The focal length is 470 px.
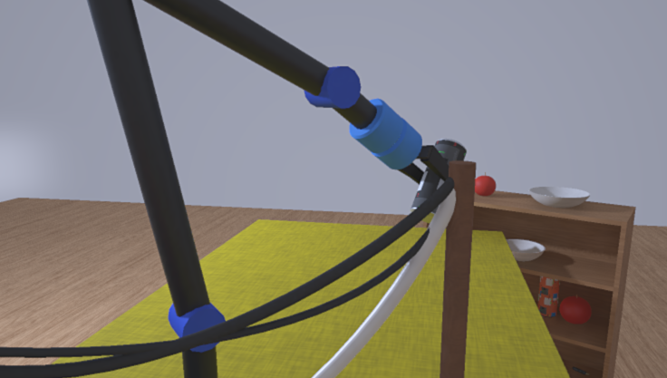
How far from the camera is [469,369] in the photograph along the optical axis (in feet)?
2.318

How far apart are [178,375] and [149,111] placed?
1.372 feet

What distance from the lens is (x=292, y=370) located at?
710 mm

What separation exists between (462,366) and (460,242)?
88mm

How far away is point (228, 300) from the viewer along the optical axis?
3.137ft

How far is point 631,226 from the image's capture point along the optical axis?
1.252 metres

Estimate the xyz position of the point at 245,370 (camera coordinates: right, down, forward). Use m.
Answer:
(-0.133, 0.274, 0.711)

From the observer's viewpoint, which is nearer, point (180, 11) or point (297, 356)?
point (180, 11)

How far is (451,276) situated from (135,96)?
35.5 centimetres

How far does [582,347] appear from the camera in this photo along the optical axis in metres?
1.444

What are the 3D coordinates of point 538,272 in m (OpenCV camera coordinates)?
(0.566, 0.230, 1.295)

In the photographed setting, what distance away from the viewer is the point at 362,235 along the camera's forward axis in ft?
4.572

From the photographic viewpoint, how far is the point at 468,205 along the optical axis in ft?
0.956

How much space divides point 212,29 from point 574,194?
1.196 metres

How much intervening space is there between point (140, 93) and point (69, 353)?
11.71 inches

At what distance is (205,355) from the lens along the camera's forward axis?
0.561m

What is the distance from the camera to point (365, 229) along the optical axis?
1.450 m

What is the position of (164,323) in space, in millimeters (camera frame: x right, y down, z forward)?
(-308, 245, 863)

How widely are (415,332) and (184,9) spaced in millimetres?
620
